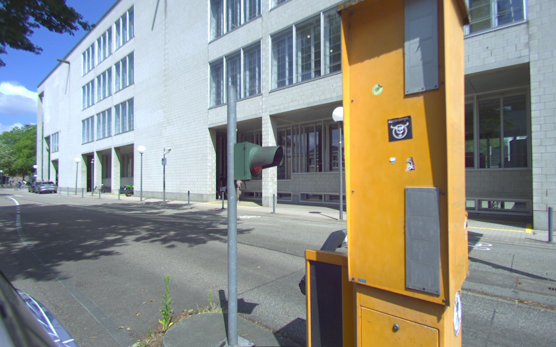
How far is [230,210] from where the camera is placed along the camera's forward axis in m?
13.4

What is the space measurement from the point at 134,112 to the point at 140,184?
8.68 m

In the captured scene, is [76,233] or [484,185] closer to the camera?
[76,233]

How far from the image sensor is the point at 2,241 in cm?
674

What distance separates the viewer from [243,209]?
13.9 m

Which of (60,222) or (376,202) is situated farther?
(376,202)

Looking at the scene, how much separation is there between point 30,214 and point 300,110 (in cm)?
1273

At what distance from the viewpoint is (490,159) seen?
11.4 metres

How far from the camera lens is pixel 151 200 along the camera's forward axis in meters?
20.7

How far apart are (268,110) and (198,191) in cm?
768

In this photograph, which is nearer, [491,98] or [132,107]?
[491,98]

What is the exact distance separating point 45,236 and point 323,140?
15.6 metres

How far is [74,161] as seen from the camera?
38263mm

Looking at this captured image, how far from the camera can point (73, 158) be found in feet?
127

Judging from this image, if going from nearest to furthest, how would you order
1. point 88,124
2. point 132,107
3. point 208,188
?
point 208,188
point 132,107
point 88,124

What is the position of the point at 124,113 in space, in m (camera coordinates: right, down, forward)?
(-14.81, -5.71, 28.71)

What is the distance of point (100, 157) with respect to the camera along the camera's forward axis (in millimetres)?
33444

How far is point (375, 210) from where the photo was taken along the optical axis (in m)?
11.8

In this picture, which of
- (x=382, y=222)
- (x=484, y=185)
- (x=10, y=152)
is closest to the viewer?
(x=382, y=222)

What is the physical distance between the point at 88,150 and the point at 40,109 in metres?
31.6

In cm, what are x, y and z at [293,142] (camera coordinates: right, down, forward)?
(120, -179, 1747)

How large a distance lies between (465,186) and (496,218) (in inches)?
69.2

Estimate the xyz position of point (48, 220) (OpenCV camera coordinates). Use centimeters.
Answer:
(-816, 168, 1048)
